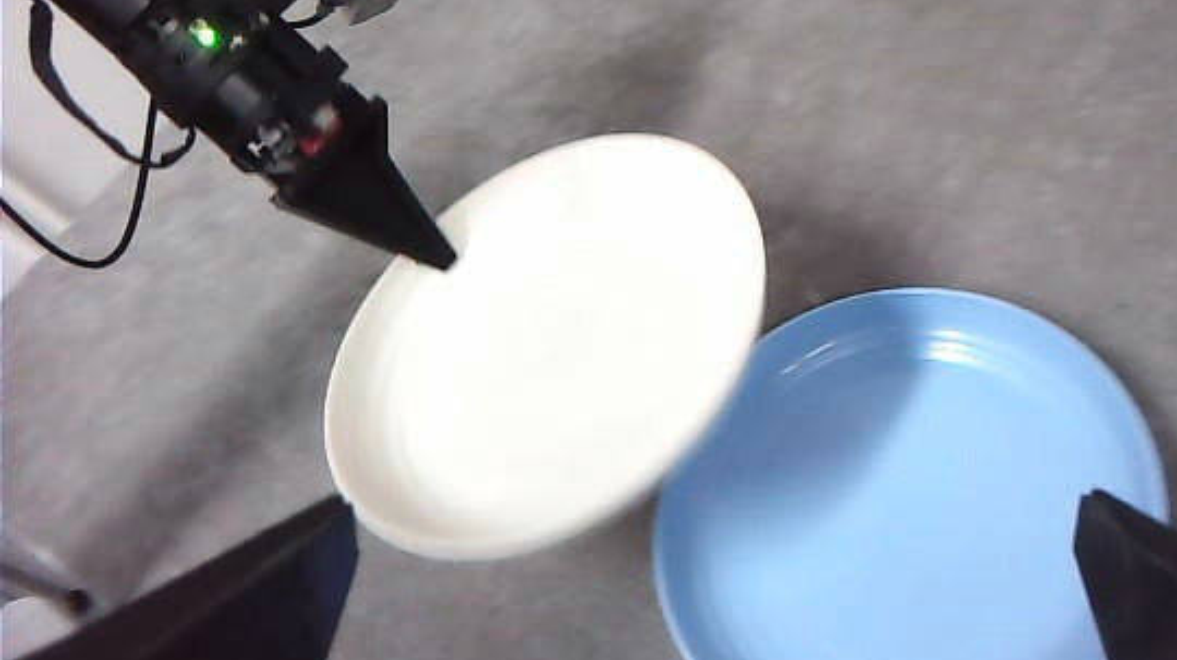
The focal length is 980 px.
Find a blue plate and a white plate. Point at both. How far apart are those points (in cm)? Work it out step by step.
Blue plate: pixel (875, 597), depth ≈ 39.0 cm
White plate: pixel (515, 390), depth ≈ 39.6 cm
Gap across the image ≈ 16.5 cm
Depth gap = 39.6 − 39.0 = 0.6 cm
Distance = √(gap across the image² + depth gap²) = √(16.5² + 0.6²) = 16.5 cm
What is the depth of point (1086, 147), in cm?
47.8
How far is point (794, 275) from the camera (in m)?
0.50
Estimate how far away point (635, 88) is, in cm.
62.0
